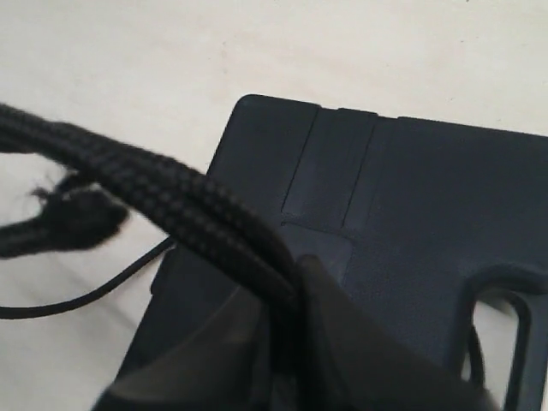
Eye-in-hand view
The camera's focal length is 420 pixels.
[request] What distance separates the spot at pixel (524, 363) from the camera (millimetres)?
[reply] 208 mm
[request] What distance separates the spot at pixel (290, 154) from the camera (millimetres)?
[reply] 266 mm
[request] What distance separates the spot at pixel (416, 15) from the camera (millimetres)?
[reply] 367 mm
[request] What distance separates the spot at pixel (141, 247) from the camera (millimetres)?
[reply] 338 mm
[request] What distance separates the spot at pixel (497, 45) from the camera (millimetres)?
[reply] 334 mm
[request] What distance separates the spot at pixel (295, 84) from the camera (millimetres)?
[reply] 370 mm
